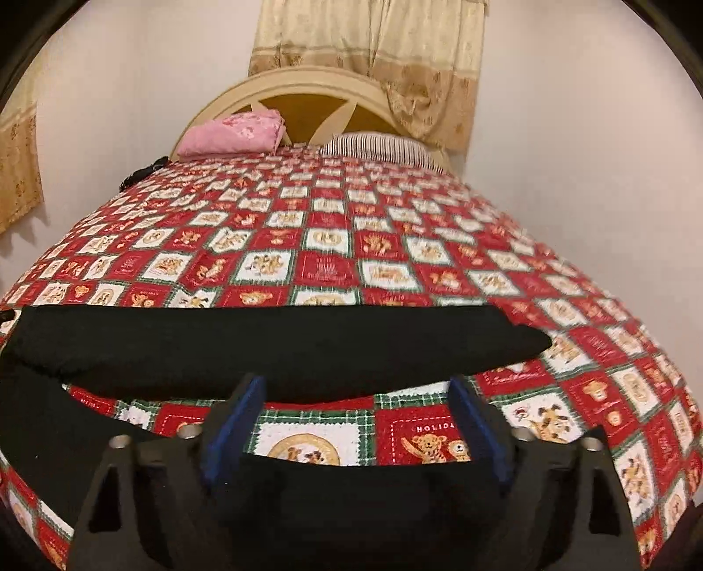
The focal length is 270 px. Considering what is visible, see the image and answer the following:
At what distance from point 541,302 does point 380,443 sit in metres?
0.371

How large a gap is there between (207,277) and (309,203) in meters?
0.353

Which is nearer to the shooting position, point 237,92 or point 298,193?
point 298,193

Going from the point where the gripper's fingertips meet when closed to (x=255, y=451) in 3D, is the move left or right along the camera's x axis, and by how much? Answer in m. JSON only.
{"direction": "left", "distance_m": 0.071}

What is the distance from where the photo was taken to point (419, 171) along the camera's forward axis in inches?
44.17

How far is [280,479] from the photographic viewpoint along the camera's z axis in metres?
0.141

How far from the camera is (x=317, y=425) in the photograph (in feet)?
0.598

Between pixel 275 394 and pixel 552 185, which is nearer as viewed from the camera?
pixel 275 394

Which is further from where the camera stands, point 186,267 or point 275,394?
point 186,267

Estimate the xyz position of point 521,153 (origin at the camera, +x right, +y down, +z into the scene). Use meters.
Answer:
(1.223, -1.082, 1.469)

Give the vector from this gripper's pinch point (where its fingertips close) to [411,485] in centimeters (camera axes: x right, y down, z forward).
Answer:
(3.5, 7.7, 0.9)

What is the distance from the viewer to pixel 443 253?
0.492 meters

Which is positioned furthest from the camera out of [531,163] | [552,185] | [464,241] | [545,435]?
[531,163]

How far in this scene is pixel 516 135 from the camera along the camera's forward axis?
4.578ft

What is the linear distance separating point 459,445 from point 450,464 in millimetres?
20

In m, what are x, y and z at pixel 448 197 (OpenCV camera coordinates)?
(0.319, -0.354, 0.825)

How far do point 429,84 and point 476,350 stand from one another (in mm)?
1761

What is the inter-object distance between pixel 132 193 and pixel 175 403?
40.44 inches

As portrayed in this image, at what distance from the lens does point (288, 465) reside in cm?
15.2

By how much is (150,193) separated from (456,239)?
1.014 m

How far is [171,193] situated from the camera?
0.695 m

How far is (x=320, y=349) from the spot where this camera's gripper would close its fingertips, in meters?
0.123

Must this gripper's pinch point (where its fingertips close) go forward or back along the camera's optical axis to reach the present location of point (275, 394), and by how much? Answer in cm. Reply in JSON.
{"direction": "forward", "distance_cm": 7.1}

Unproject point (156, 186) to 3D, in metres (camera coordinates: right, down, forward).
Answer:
(-0.773, -0.455, 0.780)

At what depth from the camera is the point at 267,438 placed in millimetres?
171

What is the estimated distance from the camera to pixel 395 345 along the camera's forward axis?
256 mm

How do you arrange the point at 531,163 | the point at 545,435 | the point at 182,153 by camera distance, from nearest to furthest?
the point at 545,435 → the point at 182,153 → the point at 531,163
